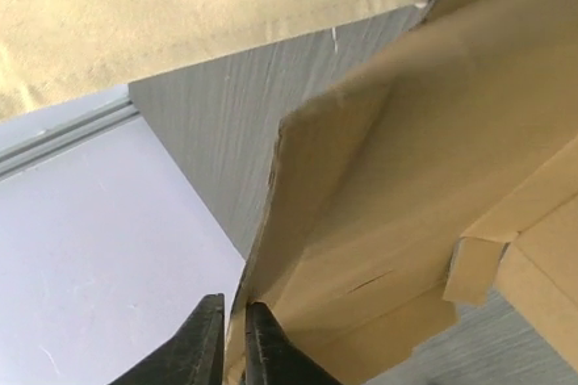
Say how far the tool tip is from the cardboard located at (524, 166).
A. 27.3 cm
B. 7.8 cm
C. 14.6 cm
D. 4.2 cm

C

